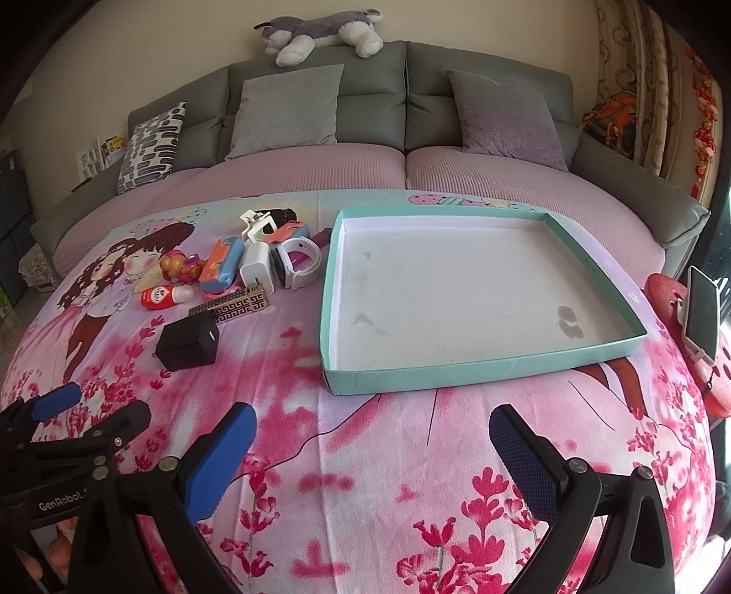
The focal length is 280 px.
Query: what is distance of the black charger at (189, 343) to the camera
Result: 0.188 metres
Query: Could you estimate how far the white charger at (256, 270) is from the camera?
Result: 0.247 metres
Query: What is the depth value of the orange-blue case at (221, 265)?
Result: 0.250 metres
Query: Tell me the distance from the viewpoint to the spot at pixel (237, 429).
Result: 0.091 metres
